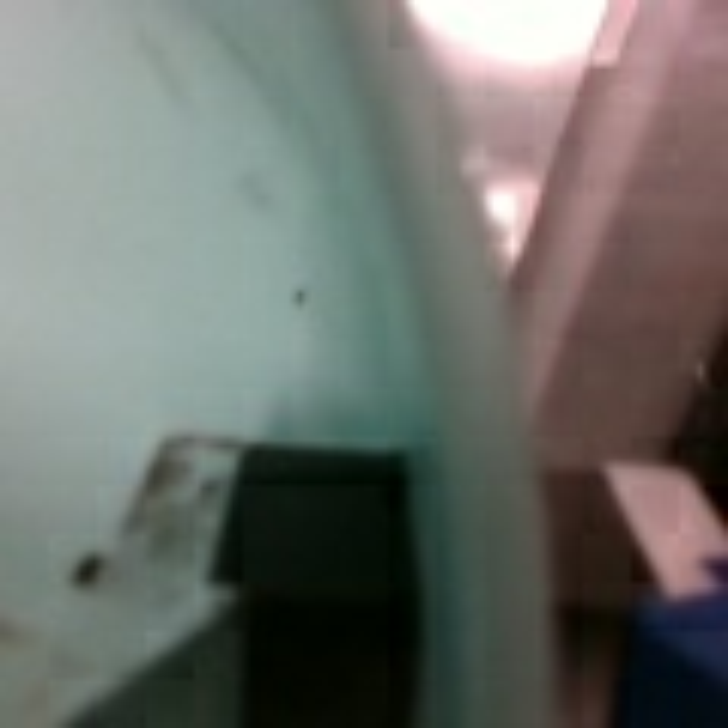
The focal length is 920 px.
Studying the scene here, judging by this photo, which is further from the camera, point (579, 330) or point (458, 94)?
point (579, 330)

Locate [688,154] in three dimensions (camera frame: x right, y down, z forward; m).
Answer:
(0.047, -0.037, 0.147)

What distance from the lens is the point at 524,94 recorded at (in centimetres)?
11.3

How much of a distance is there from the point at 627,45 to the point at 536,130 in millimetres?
47

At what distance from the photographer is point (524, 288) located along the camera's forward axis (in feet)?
0.558

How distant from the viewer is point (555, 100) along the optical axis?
112 millimetres

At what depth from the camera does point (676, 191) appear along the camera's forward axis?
0.492 ft

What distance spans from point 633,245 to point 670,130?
0.019 metres

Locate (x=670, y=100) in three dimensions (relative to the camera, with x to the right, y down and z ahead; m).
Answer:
(0.043, -0.046, 0.147)

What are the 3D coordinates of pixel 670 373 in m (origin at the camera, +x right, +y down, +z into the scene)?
(0.048, -0.003, 0.160)

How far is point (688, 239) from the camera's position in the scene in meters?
0.151

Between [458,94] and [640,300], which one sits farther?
[640,300]

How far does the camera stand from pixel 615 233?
0.519 feet

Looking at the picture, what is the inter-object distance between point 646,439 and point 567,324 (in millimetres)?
25

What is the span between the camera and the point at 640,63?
14.9 cm

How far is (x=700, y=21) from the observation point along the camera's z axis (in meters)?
0.143

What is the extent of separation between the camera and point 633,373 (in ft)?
0.535

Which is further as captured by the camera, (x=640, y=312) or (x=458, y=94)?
(x=640, y=312)

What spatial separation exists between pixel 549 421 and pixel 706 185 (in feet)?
0.162

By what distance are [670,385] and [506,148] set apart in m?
0.064
